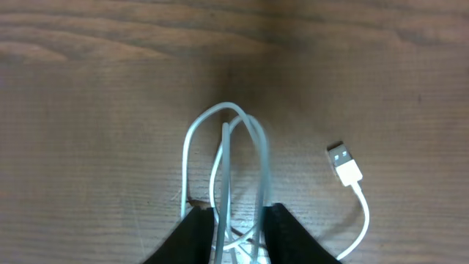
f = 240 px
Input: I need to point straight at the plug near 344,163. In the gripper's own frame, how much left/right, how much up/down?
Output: Move 7.8 cm to the right and 2.2 cm down.
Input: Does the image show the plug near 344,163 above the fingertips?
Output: Yes.
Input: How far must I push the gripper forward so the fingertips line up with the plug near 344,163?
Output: Approximately 7.2 cm.
